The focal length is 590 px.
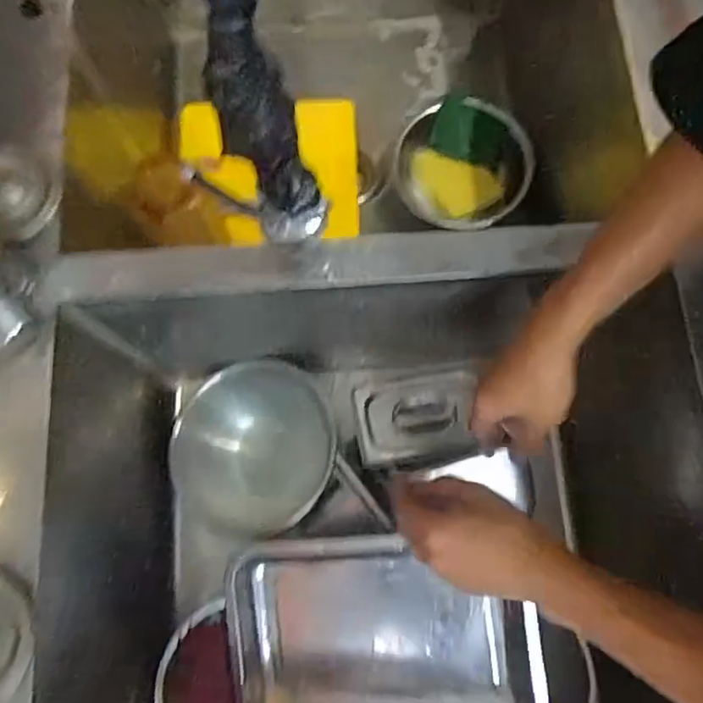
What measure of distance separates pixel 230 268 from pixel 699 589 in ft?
1.40

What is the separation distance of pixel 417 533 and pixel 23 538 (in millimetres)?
298

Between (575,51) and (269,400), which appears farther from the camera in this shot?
(575,51)

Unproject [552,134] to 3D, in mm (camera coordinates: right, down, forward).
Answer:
(322, -348, 939)

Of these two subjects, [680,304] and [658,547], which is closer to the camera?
[658,547]

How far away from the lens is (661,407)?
48.9cm

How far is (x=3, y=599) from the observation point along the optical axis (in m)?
0.42

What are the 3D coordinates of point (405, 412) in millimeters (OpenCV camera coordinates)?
(68, 76, 739)

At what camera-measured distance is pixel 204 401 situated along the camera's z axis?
68.2 cm

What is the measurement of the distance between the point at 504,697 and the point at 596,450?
0.28 metres

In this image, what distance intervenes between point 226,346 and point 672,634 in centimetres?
51.1

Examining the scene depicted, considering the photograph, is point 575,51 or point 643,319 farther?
point 575,51

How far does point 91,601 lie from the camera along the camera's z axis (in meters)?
0.62

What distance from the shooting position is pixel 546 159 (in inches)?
36.95

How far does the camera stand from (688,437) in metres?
0.48

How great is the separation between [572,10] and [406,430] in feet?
2.18

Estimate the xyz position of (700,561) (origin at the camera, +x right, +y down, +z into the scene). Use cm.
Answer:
(26.0, 15.7, 43.7)

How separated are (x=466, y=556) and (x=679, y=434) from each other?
0.21 meters

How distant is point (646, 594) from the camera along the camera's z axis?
1.192 ft

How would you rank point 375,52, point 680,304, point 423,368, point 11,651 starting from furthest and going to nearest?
1. point 375,52
2. point 423,368
3. point 680,304
4. point 11,651

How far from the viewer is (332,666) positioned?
2.086 ft

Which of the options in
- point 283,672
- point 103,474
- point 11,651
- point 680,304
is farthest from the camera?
point 103,474

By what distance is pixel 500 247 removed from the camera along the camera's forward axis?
0.48 metres
